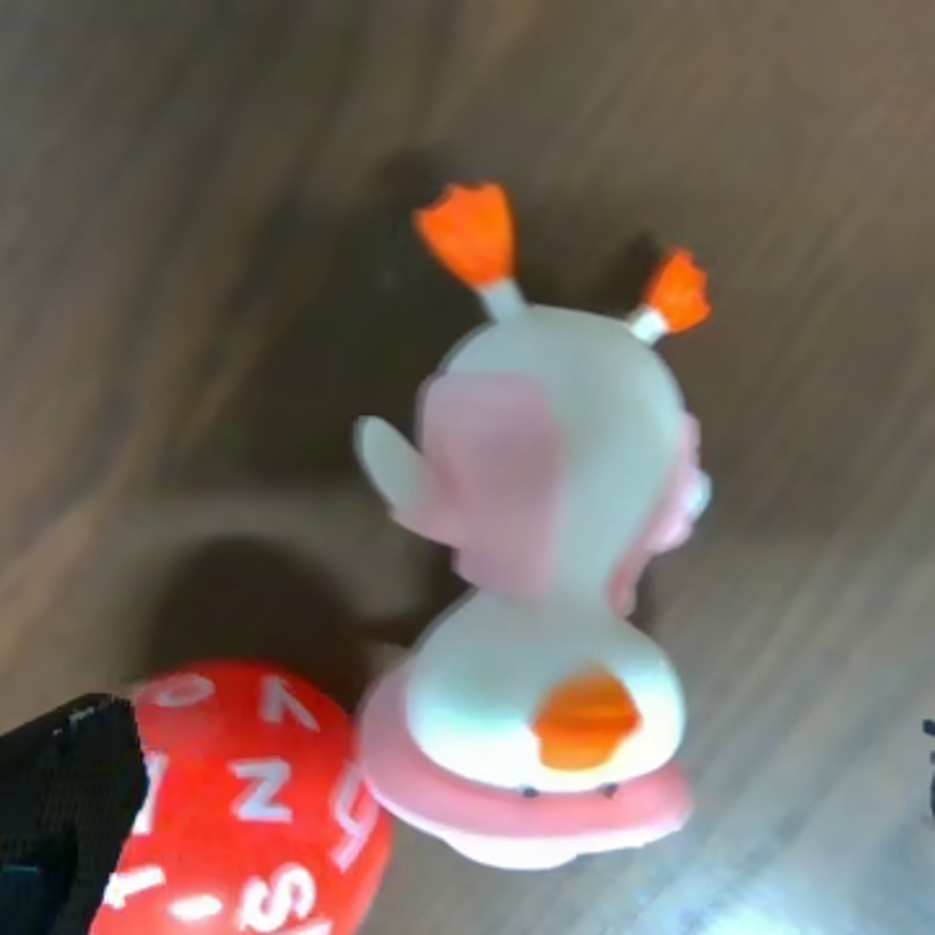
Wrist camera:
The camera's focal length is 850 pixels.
When pixel columns are numbered from the left, which object has the smaller column index, the pink-and-white duck toy at pixel (536, 544) or the red numbered die at pixel (237, 806)?

The red numbered die

If the picture loses rows of pixels from its top, does the red numbered die at pixel (237, 806) outlast the pink-and-white duck toy at pixel (536, 544)?

Yes

If the pink-and-white duck toy at pixel (536, 544) were knocked directly away from the red numbered die at pixel (237, 806), would it slide toward the right or left edge of the picture?

Right

